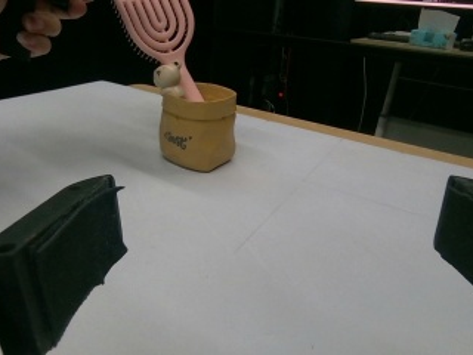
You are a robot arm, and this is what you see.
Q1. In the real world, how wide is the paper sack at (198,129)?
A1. That'd be about 7.7 cm.

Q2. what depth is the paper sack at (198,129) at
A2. About 31.4 cm from the camera.

